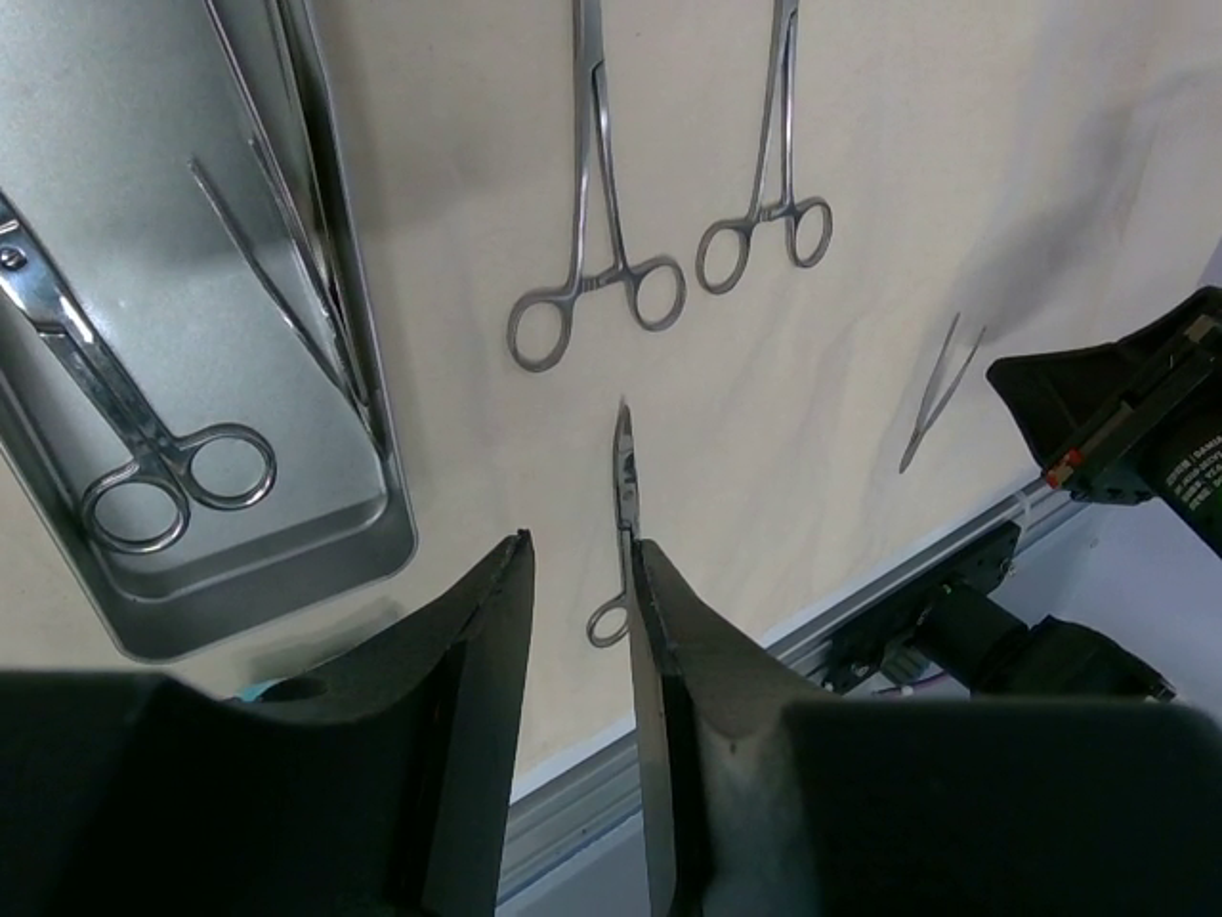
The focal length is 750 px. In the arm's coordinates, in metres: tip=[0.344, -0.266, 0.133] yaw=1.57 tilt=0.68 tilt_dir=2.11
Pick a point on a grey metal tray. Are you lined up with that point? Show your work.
Grey metal tray: pixel (117, 86)
Going straight down, the gripper lands at: (382, 361)
Offset right in the picture ≈ -0.049 m
Offset up in the picture ≈ 0.078 m
Picture right, in the arm's axes = (cos(yaw), sin(yaw)) = (cos(1.57), sin(1.57)) = (0.001, 1.000)
Picture up, in the arm's axes = (-sin(yaw), cos(yaw)) = (-1.000, 0.001)
Move = offset right × picture right + offset up × picture up = -0.049 × (0.001, 1.000) + 0.078 × (-1.000, 0.001) = (-0.078, -0.049) m
Target = tip + move = (0.344, -0.266) + (-0.078, -0.049) = (0.266, -0.315) m
Length of the move = √((-0.078)² + (-0.049)²) = 0.092 m
Lined up (within 0.02 m)? 0.092 ≥ 0.02, so no
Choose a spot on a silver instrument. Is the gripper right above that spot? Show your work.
Silver instrument: pixel (783, 58)
Going straight down, the gripper lands at: (382, 361)
Offset right in the picture ≈ 0.157 m
Offset up in the picture ≈ 0.079 m
Picture right, in the arm's axes = (cos(yaw), sin(yaw)) = (cos(1.57), sin(1.57)) = (0.001, 1.000)
Picture up, in the arm's axes = (-sin(yaw), cos(yaw)) = (-1.000, 0.001)
Move = offset right × picture right + offset up × picture up = 0.157 × (0.001, 1.000) + 0.079 × (-1.000, 0.001) = (-0.079, 0.157) m
Target = tip + move = (0.344, -0.266) + (-0.079, 0.157) = (0.265, -0.109) m
Length of the move = √((-0.079)² + 0.157²) = 0.176 m
Lined up (within 0.02 m)? 0.176 ≥ 0.02, so no
